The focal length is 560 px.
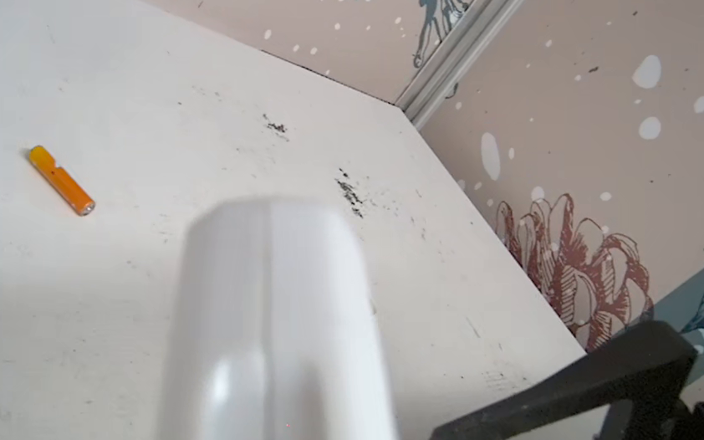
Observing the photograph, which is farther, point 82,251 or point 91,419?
point 82,251

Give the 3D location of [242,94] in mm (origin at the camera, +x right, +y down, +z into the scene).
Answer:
(-107, -109, 547)

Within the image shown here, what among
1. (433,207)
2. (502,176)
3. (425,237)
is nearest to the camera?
(425,237)

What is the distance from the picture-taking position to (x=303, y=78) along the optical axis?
695mm

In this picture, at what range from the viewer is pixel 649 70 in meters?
0.72

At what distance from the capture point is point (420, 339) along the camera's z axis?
0.45m

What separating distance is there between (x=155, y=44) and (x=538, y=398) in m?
0.45

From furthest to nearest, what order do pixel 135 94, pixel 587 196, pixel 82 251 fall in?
pixel 587 196, pixel 135 94, pixel 82 251

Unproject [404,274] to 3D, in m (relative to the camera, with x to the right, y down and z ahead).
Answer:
(0.043, 0.048, 0.506)

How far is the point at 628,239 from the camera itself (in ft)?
2.35

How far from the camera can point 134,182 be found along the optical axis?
348 mm

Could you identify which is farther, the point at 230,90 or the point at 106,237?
the point at 230,90

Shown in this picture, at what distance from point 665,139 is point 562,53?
17.1 centimetres

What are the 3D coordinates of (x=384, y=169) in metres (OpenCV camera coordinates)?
(0.032, -0.050, 0.653)

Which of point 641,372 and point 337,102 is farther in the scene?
point 337,102

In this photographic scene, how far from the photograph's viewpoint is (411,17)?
81.9 cm

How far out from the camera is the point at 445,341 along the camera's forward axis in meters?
0.47

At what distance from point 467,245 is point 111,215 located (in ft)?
1.45

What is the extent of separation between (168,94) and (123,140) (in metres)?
0.09

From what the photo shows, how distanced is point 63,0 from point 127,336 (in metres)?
0.31

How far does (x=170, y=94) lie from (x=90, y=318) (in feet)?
0.80

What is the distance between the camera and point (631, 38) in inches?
29.22

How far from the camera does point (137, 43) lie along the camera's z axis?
47.9 centimetres
